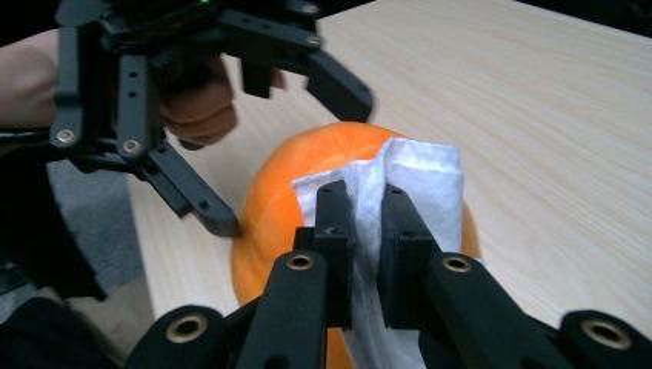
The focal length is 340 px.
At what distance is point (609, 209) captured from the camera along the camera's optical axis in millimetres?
243

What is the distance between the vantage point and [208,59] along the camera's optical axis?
0.17 metres

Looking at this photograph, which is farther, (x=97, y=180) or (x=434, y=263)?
(x=97, y=180)

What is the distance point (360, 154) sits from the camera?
0.414 feet

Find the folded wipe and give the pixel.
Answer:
[408,191]

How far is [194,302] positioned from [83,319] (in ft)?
0.55

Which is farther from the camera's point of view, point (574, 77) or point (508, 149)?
point (574, 77)

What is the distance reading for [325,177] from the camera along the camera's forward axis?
11.1 centimetres

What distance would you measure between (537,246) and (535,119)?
0.15 meters

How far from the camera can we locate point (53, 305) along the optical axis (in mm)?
314

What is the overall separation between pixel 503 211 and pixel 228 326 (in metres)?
0.25

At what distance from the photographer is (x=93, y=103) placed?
5.34 inches

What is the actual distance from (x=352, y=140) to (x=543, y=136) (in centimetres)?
25.6

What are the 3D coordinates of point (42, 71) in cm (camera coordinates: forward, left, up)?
(20.7, 17.7, 7.0)

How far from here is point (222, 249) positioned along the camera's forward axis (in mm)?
258

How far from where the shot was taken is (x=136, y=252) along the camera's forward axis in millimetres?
1100

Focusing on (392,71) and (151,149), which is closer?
(151,149)

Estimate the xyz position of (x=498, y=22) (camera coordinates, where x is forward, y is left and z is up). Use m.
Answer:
(0.474, -0.247, 0.231)
